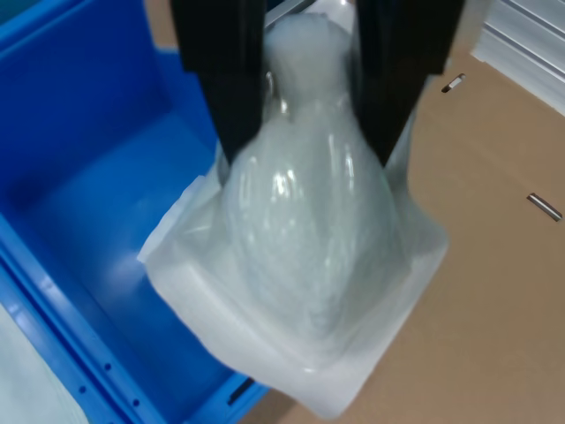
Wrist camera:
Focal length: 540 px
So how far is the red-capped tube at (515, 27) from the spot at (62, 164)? I don't see a red-capped tube.
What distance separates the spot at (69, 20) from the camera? 0.299 m.
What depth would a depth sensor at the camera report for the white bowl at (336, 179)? The camera can't see the white bowl from here.
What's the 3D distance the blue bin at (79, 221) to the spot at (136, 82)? 0.105 m.
